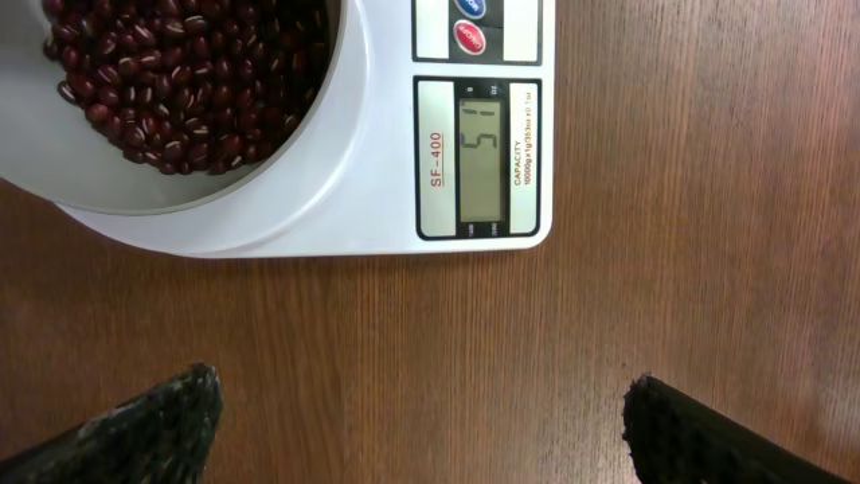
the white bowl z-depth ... 0.137 meters
